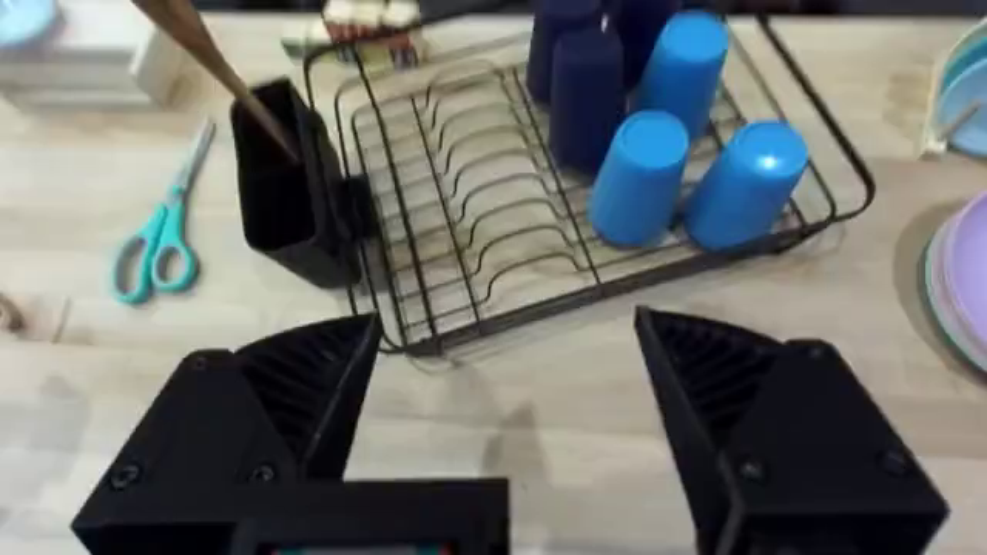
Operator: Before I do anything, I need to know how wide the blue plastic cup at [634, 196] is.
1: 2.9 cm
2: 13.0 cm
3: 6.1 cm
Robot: 3
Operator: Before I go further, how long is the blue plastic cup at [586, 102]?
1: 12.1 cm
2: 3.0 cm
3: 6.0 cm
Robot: 1
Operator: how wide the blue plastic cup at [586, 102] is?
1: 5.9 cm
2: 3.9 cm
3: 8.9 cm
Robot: 1
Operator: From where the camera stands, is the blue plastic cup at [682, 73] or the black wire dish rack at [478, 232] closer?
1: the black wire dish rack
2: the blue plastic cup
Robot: 2
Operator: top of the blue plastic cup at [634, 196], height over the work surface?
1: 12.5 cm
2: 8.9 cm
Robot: 1
